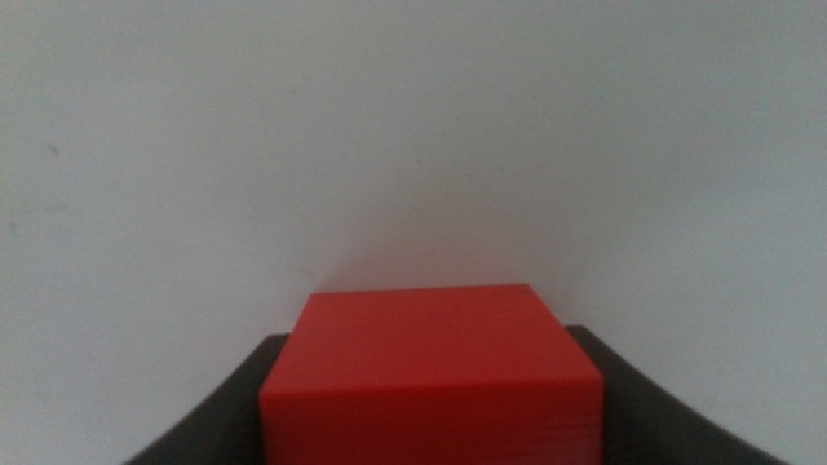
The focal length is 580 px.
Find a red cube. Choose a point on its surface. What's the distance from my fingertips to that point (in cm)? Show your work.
Where the fingertips would meet: pixel (438, 376), depth ≈ 11.9 cm
Red cube: pixel (443, 376), depth ≈ 9.2 cm
Ahead = object depth − fingertip depth = 9.2 − 11.9 = -2.7 cm
Right of the fingertips ≈ 0.0 cm
Down from the fingertips ≈ -0.6 cm
Distance = √(ahead² + right² + down²) = √((-2.7)² + 0.0² + (-0.6)²) = 2.8 cm
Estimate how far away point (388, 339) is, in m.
0.11
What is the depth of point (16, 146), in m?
0.13
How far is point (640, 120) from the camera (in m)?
0.13
